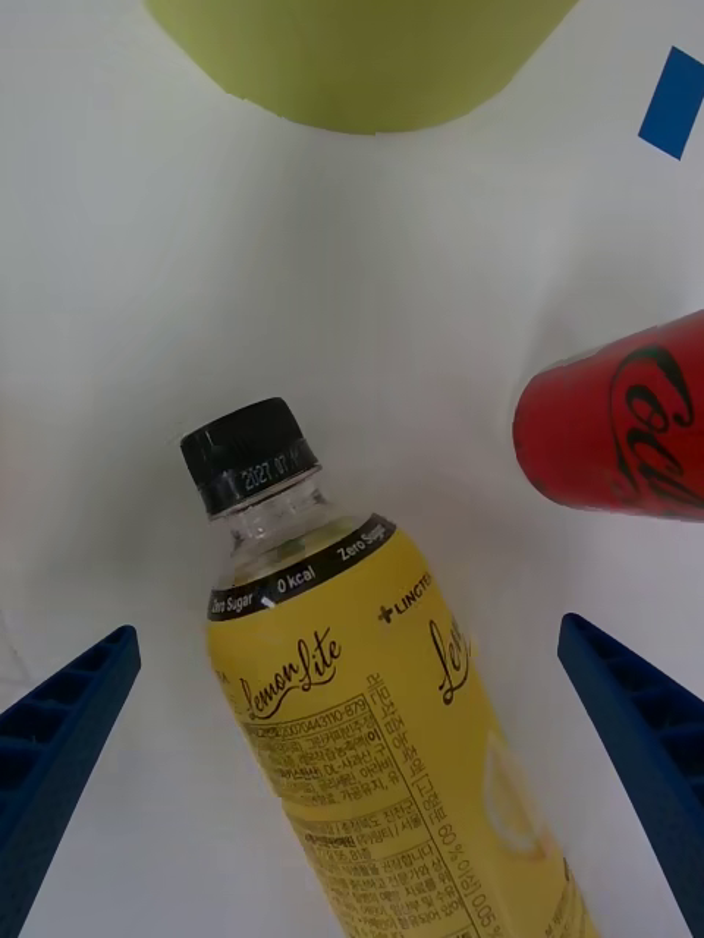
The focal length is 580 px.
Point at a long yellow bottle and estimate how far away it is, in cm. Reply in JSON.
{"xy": [368, 704], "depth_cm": 12.6}
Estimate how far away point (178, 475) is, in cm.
18.1
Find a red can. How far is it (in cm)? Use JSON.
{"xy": [618, 433], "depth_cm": 14.1}
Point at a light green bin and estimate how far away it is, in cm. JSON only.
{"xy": [360, 59], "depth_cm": 15.4}
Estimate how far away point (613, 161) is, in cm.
20.9
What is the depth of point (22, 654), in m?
0.172
